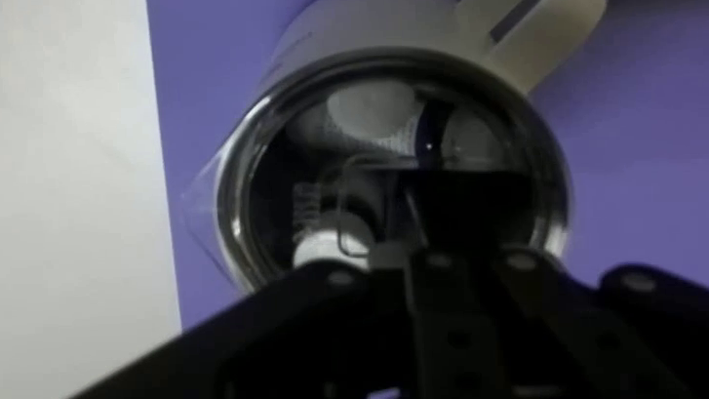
Camera-to-cup seen at 379,15 range? Use cm. Round it. Use a full sentence.
Answer:
From the viewpoint of this photo, the cup seen at 379,15 is 19 centimetres away.
Depth to the lid seen at 308,148, please. Use cm. Round it. Use a full sentence.
Answer:
The lid seen at 308,148 has a depth from the camera of 18 centimetres.
Which one's nearer, the spot at pixel 595,291 or the spot at pixel 261,138? Use a full sentence.
Answer:
Measured from the camera, the closer of the spot at pixel 595,291 and the spot at pixel 261,138 is the spot at pixel 595,291.
How far into the scene is the spot at pixel 65,203, counting from the camera? Use cm. Round it. Use a full sentence.
Answer:
The depth of the spot at pixel 65,203 is 29 centimetres.
Give me the depth of the spot at pixel 575,173. Use cm. Round it. Use a full sentence.
Answer:
The range from the camera to the spot at pixel 575,173 is 27 centimetres.
What is the distance between the camera and the spot at pixel 511,126? Use cm. Round it. Use a full sentence.
Answer:
In this image, the depth of the spot at pixel 511,126 is roughly 17 centimetres.
How far away from the viewer does the spot at pixel 381,99 sit? Use cm. Round it. Use a full sentence.
Answer:
The spot at pixel 381,99 is at a depth of 17 centimetres.
